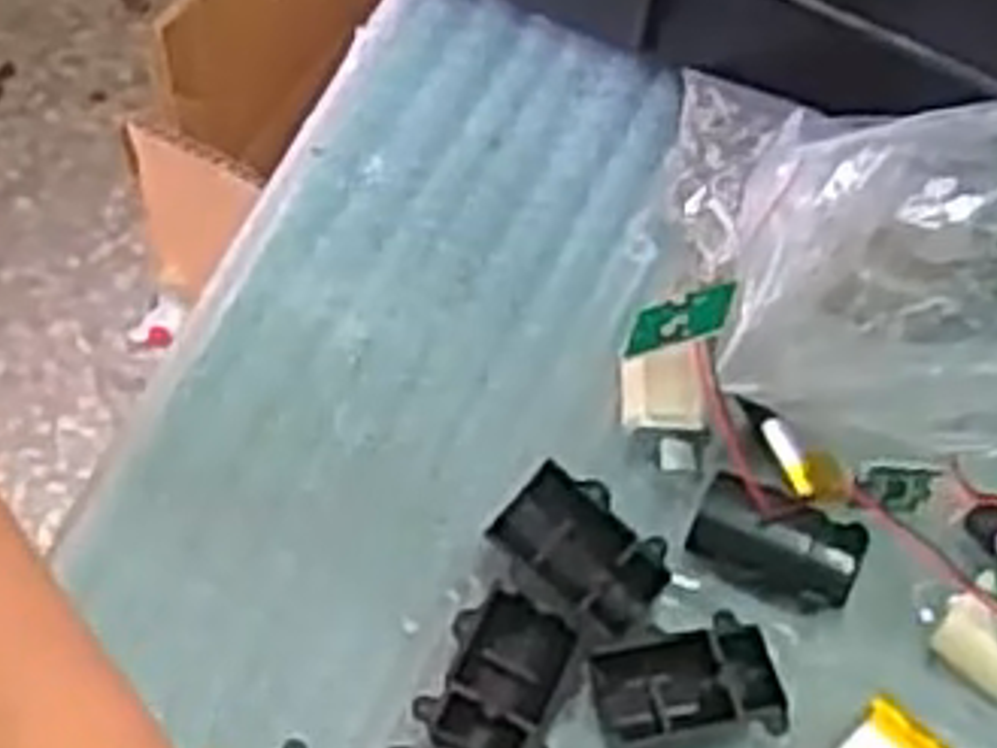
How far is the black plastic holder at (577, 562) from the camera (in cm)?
40.0
